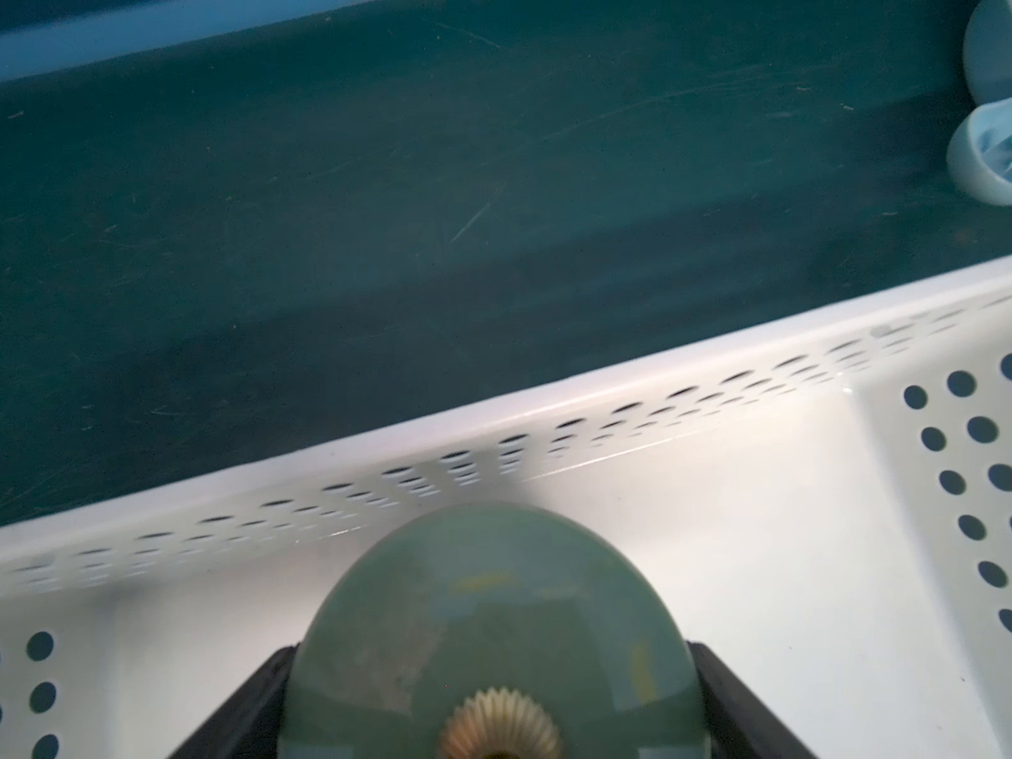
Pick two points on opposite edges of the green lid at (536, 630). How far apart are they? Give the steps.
Physical size ≈ 6.5 cm
Edges: (308, 630), (678, 630)
Apparent size = 678 - 308 = 370 px
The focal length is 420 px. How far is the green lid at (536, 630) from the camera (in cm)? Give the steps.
Distance from the camera = focal length × physical size / apparent size = 420 × 6.5 / 370 = 7.4 cm
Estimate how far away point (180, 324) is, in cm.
18.4
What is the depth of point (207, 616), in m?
0.158
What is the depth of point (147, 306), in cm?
18.6
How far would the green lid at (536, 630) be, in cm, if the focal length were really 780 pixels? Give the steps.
Distance from the camera = focal length × physical size / apparent size = 780 × 6.5 / 370 = 13.7 cm
